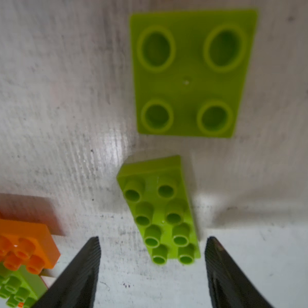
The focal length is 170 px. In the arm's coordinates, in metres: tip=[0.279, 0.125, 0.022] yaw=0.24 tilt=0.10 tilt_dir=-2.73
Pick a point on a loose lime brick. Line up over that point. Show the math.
Loose lime brick: at (162, 210)
Going straight down, the gripper lands at: (151, 246)
Gap right in the picture ≈ 0.006 m
Gap up in the picture ≈ 0.023 m
Picture right, in the arm's axes = (cos(yaw), sin(yaw)) = (cos(0.24), sin(0.24)) = (0.971, 0.238)
Picture up, in the arm's axes = (-sin(yaw), cos(yaw)) = (-0.238, 0.971)
Move = gap right × picture right + gap up × picture up = 0.006 × (0.971, 0.238) + 0.023 × (-0.238, 0.971) = (0.000, 0.024) m
Goal = tip + move = (0.279, 0.125) + (0.000, 0.024) = (0.279, 0.149) m
Distance to move = √(0.000² + 0.024²) = 0.024 m
Lined up already (within 0.02 m)? 0.024 ≥ 0.02, so no
